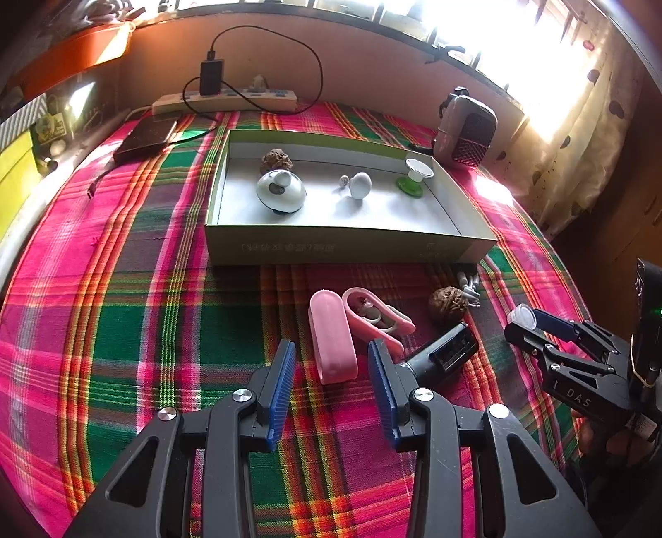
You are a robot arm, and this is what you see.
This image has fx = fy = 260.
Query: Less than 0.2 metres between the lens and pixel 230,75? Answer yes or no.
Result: No
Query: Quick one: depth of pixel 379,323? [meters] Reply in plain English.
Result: The depth is 0.154 metres.
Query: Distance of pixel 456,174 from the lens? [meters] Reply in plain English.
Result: 0.368 metres.
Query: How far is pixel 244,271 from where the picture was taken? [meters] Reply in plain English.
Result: Maybe 0.160 metres.
